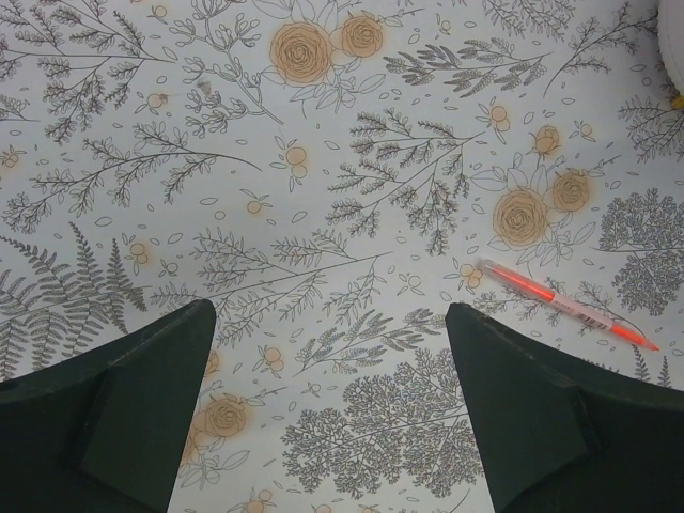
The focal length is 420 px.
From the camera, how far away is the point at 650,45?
0.287 metres

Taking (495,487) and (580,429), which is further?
(495,487)

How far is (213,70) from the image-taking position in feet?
0.864

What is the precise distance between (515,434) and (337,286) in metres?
0.189

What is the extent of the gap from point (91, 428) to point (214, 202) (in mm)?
207

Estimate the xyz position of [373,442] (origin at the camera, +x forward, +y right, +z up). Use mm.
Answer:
(288, 27, -126)

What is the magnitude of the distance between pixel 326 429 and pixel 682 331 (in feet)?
0.878

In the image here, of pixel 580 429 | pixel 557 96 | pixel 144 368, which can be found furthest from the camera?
pixel 557 96

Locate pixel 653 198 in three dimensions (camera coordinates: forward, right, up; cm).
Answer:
(29.4, 22.7, 4.4)

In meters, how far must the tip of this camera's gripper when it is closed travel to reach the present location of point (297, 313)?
0.131

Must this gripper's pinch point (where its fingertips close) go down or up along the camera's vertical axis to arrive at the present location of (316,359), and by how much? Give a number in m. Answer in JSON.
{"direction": "down", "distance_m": 0.048}

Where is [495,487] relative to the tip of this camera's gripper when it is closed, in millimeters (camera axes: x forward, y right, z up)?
(-42, 43, -41)

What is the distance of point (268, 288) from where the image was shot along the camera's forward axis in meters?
0.275

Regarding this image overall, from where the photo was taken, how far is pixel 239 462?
0.920ft

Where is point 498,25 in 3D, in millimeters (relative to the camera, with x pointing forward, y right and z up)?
(277, 110, 157)

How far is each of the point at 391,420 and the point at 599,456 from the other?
0.236 meters

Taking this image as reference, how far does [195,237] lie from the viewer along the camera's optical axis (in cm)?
26.9

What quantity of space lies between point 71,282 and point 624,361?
1.260 ft

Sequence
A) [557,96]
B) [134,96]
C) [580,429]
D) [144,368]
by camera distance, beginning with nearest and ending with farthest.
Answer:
[580,429]
[144,368]
[134,96]
[557,96]

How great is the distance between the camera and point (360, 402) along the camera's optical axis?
285mm

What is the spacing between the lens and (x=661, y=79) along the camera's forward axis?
289 mm

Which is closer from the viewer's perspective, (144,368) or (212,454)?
(144,368)

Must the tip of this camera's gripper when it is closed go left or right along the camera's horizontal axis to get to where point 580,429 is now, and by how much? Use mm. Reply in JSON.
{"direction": "right", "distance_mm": 43}

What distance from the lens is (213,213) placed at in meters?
0.269

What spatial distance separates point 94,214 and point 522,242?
28.3 cm

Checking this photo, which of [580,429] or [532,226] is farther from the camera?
[532,226]

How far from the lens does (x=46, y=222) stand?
26.0 cm
